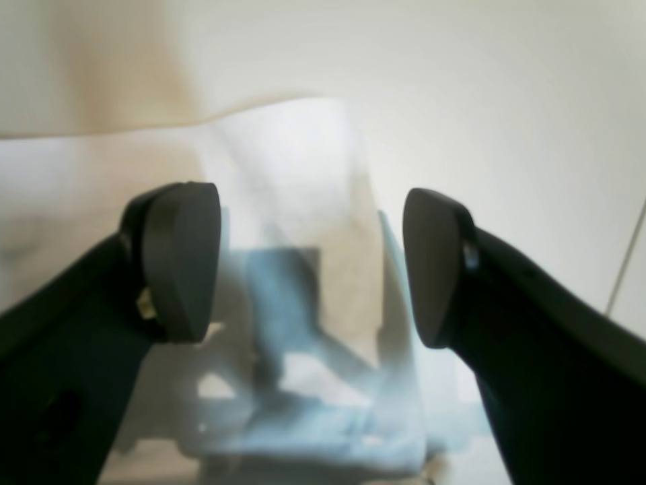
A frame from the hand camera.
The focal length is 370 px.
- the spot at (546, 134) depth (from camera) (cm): 14.3
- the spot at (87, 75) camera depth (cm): 13.8
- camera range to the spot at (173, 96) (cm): 13.9
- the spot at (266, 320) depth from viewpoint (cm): 14.0
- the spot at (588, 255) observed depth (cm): 14.4
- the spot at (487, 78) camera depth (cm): 14.2
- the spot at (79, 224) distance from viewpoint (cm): 14.1
